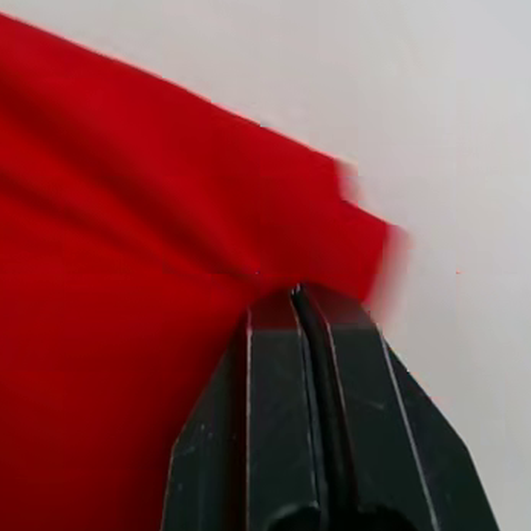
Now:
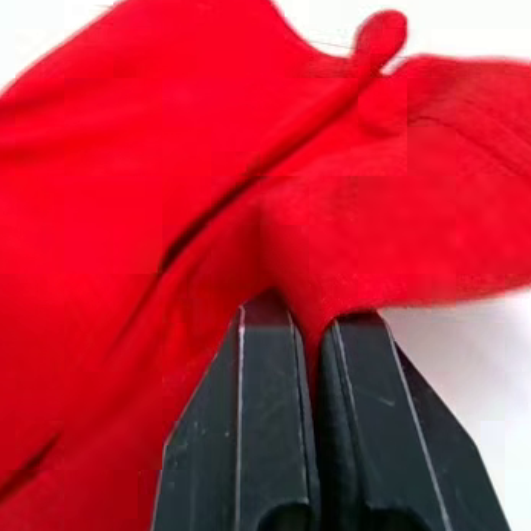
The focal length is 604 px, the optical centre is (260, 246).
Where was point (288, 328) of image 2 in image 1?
on the gripper
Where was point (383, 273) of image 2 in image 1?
moved
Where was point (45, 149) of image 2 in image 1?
out of view
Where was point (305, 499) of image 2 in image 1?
on the gripper
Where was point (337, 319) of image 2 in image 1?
on the gripper
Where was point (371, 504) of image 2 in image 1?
on the gripper
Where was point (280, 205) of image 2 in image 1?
moved
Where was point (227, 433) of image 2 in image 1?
on the gripper
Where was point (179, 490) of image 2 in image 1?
on the gripper
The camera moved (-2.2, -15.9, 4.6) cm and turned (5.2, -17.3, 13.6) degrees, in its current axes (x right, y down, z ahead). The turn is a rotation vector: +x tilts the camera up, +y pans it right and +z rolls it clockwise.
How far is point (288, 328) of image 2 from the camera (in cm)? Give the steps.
Match in image 1: it moves with the camera, so can't triangulate
Depth ~ 7.3 cm
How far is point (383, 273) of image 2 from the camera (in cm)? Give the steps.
Match in image 1: it moved, so can't triangulate
Depth ~ 9.0 cm
